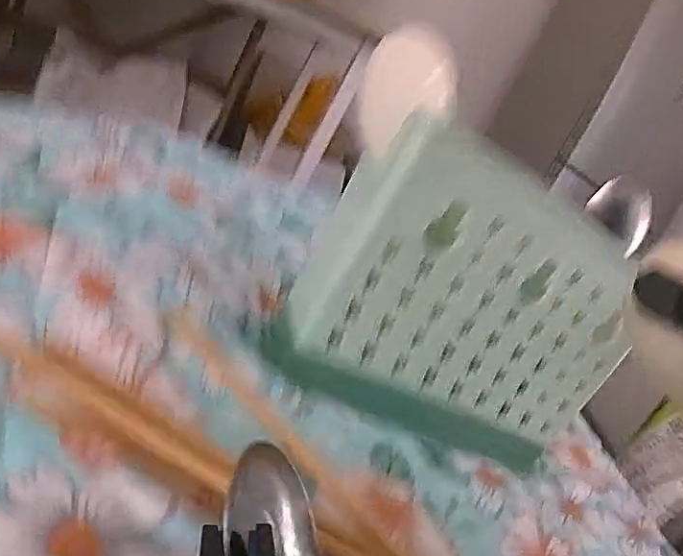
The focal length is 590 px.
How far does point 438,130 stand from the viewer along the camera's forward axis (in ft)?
0.774

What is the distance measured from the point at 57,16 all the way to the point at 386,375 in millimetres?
2097

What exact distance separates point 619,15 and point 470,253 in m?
2.165

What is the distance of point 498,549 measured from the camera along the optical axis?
0.240 m

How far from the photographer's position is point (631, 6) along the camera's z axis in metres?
1.848

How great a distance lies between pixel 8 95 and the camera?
1.147 metres

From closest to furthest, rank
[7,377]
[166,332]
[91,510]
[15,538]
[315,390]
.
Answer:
1. [15,538]
2. [91,510]
3. [7,377]
4. [166,332]
5. [315,390]

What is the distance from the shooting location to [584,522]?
1.020ft

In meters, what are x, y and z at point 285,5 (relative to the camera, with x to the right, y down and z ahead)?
(-0.080, -0.496, 0.986)

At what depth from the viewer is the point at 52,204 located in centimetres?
27.5

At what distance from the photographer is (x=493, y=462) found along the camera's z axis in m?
0.311

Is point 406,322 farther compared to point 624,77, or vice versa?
point 624,77

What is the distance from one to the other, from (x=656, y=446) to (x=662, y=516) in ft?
0.626

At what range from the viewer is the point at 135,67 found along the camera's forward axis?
1426 millimetres

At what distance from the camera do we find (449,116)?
0.243m

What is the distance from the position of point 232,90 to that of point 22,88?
0.673 m

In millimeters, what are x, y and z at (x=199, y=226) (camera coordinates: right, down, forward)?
(-81, -31, 337)

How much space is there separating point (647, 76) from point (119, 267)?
2.176 m

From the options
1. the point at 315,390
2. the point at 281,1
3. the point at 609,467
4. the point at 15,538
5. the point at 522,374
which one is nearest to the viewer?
the point at 15,538

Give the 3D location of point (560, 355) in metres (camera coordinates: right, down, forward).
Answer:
(0.120, 0.037, 0.304)

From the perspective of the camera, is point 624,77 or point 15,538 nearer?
point 15,538

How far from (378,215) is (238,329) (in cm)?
8.7

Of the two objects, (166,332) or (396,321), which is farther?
(396,321)
